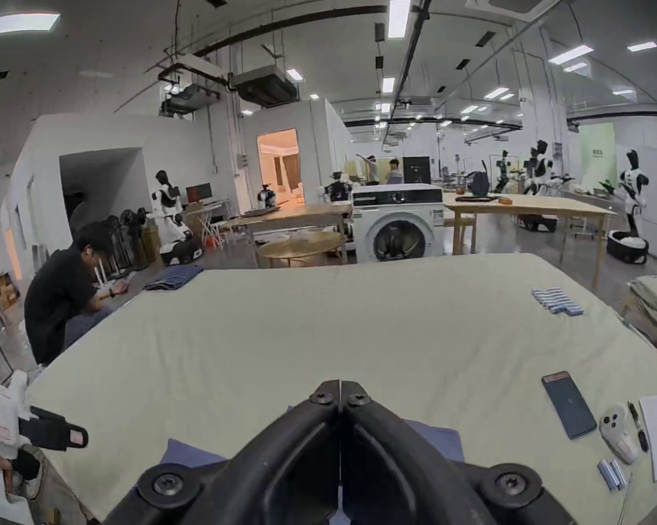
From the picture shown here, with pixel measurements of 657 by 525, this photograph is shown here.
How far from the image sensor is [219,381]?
1.641 ft

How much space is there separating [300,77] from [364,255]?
8.387 meters

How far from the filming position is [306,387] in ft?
1.566

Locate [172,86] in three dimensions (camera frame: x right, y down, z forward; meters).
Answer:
(-3.495, -3.955, 3.903)

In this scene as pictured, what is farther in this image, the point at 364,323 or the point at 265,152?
the point at 265,152

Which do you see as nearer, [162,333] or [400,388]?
[400,388]

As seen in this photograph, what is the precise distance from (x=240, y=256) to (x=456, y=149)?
697.1 cm

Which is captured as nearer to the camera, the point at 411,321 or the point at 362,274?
the point at 411,321

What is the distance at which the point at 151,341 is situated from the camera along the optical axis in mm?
647

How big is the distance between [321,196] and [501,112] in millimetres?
7550

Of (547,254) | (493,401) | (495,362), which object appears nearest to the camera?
(493,401)

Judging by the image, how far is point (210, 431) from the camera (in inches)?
14.59

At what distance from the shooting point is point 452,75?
6.290 meters

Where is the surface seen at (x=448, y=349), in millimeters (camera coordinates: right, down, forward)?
(283, 205, 517)

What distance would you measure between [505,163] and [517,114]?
294.7cm

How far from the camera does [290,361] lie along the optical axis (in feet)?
1.833

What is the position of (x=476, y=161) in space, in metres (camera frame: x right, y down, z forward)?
(4.459, -3.134, 6.279)

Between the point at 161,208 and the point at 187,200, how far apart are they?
5.964 ft

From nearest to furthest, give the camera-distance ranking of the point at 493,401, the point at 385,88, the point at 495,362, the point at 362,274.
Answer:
the point at 493,401 < the point at 495,362 < the point at 362,274 < the point at 385,88

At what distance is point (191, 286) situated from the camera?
1058 millimetres

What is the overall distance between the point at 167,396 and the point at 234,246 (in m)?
4.072

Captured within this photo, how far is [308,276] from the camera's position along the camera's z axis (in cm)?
105.6

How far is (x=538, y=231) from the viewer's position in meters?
3.227
